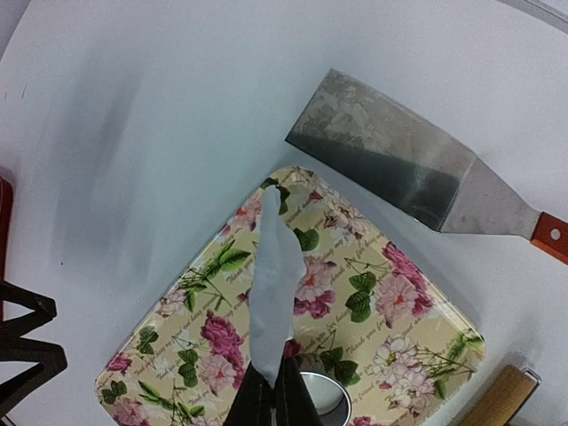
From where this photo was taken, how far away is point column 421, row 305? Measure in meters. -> 0.198 m
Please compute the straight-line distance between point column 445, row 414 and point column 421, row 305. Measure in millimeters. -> 104 mm
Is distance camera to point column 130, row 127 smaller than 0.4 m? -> yep
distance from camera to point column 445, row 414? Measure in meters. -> 0.187 m
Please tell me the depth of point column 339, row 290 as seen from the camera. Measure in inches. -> 8.2 in
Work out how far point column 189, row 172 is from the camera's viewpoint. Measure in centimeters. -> 24.0 cm
